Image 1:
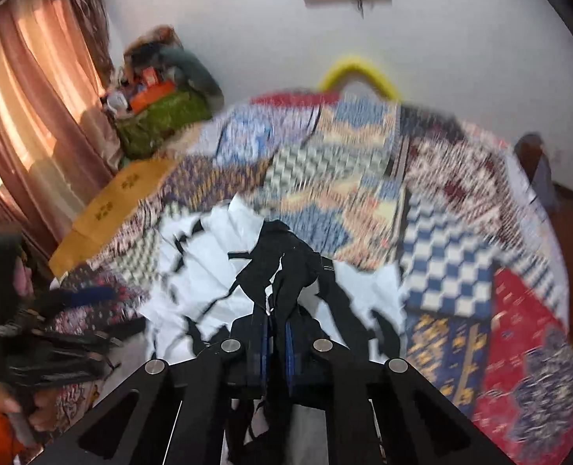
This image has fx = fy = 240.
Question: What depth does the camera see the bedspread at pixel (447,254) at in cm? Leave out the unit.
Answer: 17.7

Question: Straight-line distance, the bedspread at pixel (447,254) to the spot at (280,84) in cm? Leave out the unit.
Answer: 136.3

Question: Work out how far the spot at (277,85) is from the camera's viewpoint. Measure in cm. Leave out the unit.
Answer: 122.6

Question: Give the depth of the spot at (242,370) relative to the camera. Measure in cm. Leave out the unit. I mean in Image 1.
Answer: 7.0

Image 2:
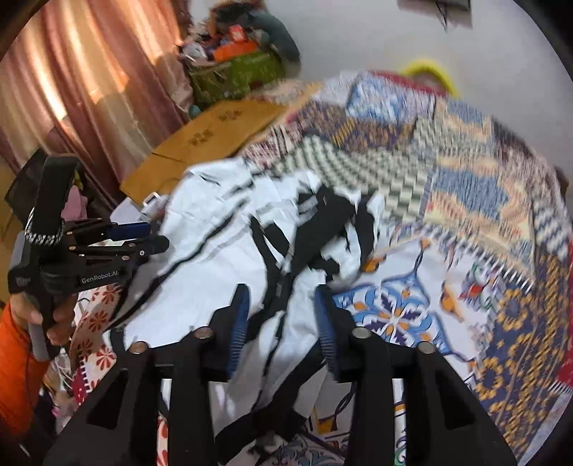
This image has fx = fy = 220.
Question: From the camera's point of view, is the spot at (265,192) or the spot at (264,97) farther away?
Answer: spot at (264,97)

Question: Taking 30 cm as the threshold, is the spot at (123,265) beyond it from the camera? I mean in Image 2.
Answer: No.

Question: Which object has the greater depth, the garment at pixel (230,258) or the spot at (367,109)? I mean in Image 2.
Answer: spot at (367,109)

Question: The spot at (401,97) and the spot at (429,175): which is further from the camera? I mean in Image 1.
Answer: spot at (401,97)

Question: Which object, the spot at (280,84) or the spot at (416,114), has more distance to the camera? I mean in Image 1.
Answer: spot at (280,84)

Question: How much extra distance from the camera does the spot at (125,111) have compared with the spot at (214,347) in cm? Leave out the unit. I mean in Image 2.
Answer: 93.5

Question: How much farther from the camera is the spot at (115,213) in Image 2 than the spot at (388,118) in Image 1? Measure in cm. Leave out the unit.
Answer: 22.0

